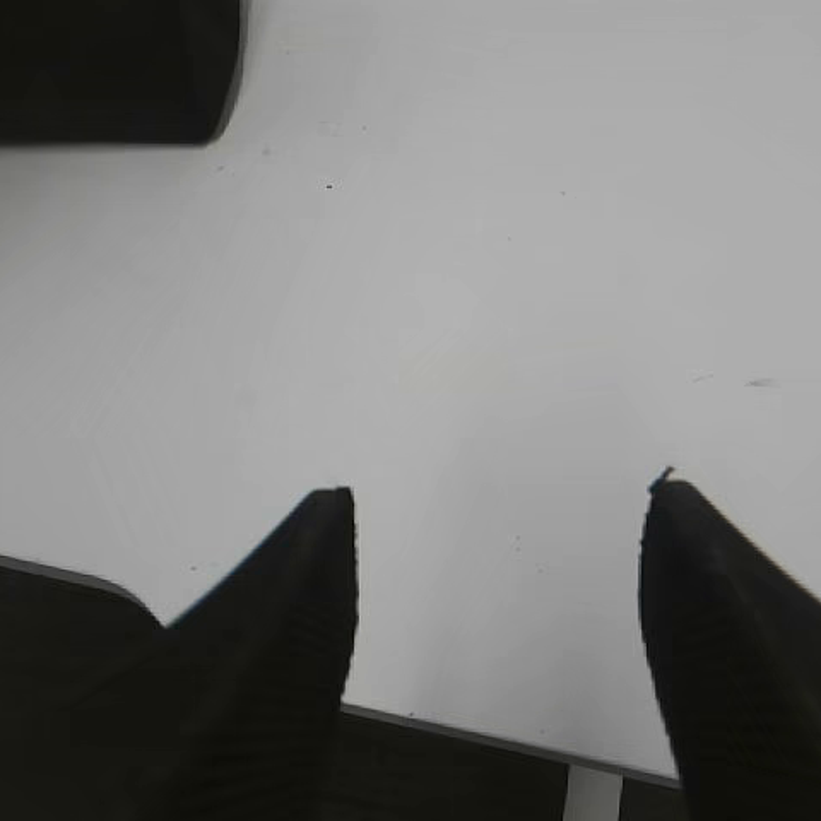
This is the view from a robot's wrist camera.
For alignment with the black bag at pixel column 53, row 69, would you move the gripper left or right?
Left for the black bag at pixel column 53, row 69.
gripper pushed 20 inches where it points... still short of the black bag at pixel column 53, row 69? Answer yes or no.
no
